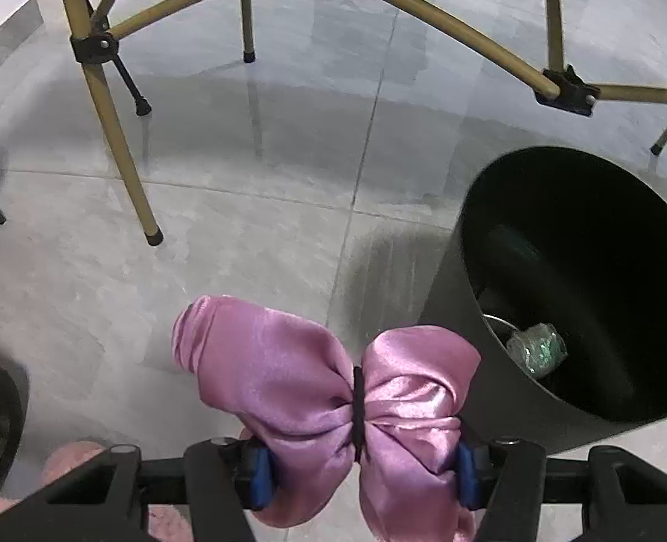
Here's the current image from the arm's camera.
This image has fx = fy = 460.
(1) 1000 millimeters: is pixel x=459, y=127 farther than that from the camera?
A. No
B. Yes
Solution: A.
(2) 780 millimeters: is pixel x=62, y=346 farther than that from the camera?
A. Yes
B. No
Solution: B.
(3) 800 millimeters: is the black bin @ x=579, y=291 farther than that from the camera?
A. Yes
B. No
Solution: B.
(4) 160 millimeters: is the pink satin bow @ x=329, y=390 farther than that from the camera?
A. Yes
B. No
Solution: B.
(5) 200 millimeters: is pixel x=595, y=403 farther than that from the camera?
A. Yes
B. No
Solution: A.
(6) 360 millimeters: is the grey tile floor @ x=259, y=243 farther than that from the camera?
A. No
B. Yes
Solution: B.
